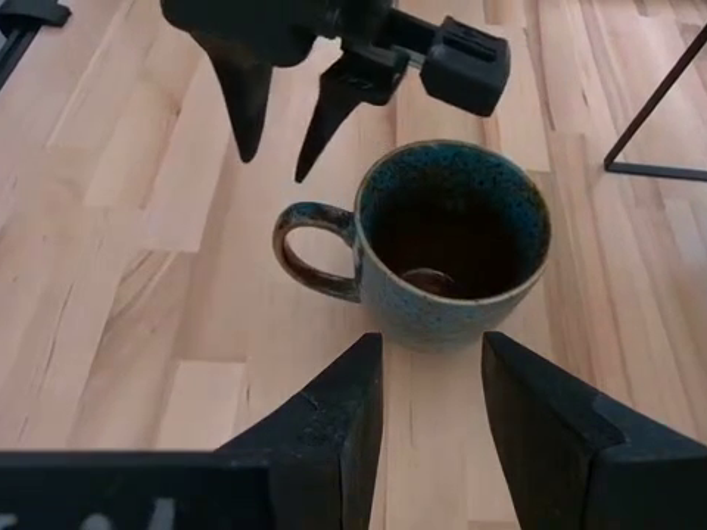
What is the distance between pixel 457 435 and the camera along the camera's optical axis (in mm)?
288

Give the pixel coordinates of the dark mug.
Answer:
(448, 242)

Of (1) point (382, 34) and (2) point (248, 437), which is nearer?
(2) point (248, 437)

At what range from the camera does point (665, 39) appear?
0.505 metres

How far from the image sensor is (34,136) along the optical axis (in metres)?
0.398

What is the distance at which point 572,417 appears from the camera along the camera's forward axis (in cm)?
6.4

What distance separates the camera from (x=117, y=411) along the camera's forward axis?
0.291 m

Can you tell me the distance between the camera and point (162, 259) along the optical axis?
1.130 feet

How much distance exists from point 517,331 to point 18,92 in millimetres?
448

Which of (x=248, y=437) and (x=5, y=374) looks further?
(x=5, y=374)

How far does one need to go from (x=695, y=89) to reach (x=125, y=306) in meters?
0.560

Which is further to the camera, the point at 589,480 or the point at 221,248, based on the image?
the point at 221,248

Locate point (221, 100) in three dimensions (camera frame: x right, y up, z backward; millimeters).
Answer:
(-113, 143, -427)

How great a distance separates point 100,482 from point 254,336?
286 mm

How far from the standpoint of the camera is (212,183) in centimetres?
38.1

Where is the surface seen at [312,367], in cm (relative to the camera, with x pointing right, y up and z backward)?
(-2.5, -6.5, -30.8)

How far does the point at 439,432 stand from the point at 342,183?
0.202 metres

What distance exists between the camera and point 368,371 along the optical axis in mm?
83
